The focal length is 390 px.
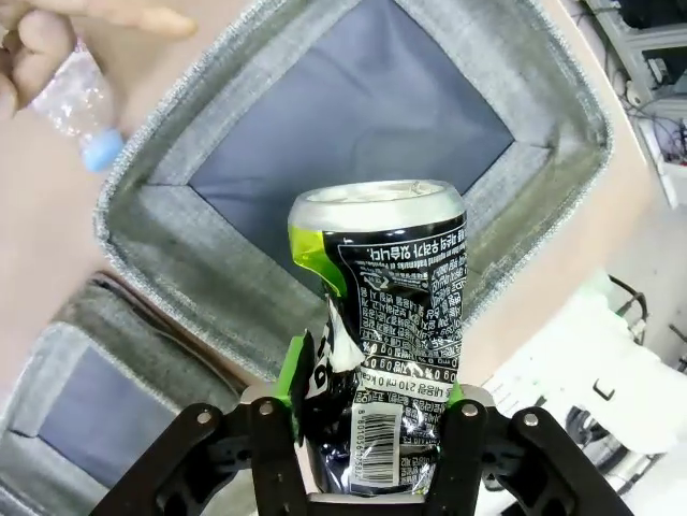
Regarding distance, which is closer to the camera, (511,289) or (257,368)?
(257,368)

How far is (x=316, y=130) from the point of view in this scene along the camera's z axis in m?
0.265

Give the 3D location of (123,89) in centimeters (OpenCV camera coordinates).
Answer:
(-16.6, -13.0, 23.5)

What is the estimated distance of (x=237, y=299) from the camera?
0.263 meters

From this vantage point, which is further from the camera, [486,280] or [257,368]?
[486,280]

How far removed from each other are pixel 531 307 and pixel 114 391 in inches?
16.02

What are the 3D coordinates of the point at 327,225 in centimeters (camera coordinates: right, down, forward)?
(-0.5, -1.0, 9.5)

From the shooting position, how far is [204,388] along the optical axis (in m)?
0.271

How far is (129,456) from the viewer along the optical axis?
330 mm

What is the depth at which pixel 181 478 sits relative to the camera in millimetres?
84

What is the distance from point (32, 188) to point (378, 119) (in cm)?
28.6

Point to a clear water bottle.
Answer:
(81, 108)

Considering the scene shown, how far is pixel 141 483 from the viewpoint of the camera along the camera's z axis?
2.99 inches

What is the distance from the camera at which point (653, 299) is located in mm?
1564

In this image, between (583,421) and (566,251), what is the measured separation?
0.490 meters

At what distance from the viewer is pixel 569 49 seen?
0.195 m
